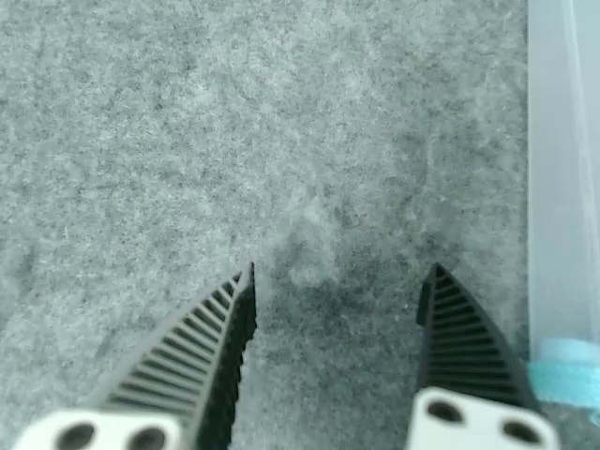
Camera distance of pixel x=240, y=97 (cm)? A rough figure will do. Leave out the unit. 17
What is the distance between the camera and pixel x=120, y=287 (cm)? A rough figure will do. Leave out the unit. 16
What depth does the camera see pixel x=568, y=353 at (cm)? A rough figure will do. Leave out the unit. 13
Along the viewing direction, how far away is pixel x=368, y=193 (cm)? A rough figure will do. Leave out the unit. 16
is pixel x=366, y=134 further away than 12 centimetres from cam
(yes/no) yes
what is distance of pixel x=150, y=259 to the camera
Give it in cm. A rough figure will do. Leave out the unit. 16
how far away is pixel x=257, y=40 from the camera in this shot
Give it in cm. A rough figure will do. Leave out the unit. 17
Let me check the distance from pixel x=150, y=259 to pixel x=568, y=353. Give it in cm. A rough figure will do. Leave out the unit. 14
